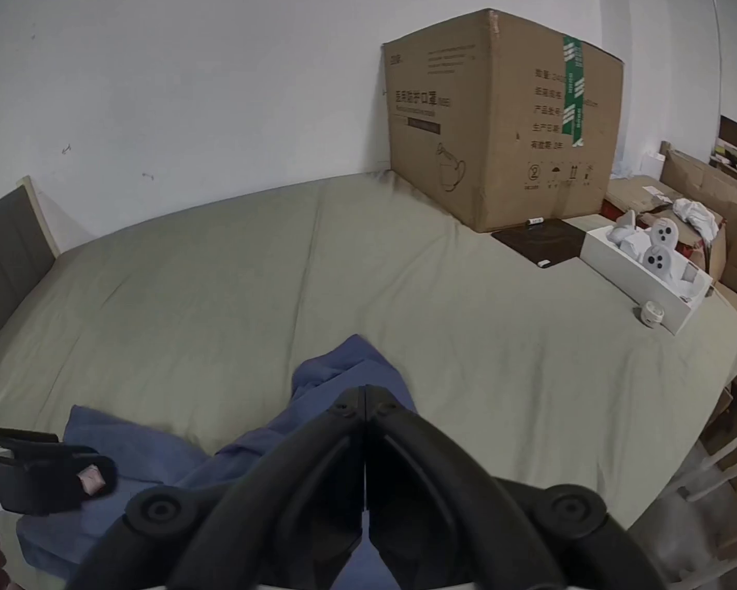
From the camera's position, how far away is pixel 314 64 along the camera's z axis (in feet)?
2.577

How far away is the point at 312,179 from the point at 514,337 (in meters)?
0.928

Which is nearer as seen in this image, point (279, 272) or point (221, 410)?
point (221, 410)

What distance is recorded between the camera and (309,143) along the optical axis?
95.4 centimetres

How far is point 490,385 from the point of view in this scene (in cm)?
33.4

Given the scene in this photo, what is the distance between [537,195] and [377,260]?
44.4 cm

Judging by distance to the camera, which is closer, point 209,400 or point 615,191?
point 209,400

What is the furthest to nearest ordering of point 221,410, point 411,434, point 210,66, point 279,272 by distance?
point 210,66 → point 279,272 → point 221,410 → point 411,434

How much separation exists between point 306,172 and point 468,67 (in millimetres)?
706

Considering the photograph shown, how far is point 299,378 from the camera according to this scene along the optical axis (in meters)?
0.352

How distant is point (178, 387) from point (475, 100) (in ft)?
2.441

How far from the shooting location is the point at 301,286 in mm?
511

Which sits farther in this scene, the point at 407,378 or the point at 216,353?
the point at 216,353

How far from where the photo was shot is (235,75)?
0.727 meters

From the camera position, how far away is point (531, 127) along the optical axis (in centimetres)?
51.0

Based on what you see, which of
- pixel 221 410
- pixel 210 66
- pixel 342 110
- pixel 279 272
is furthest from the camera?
pixel 342 110

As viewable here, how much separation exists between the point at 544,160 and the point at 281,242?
25.85 inches

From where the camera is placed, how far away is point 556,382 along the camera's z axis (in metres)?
0.322

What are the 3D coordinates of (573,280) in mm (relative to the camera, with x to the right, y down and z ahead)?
(392, -19, 476)

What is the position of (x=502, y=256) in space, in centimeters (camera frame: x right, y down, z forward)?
(27.2, -7.4, 55.3)

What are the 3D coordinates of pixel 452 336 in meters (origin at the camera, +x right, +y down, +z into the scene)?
(0.117, 0.059, 0.402)

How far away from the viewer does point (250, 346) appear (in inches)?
15.92

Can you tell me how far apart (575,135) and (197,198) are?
4.010 feet
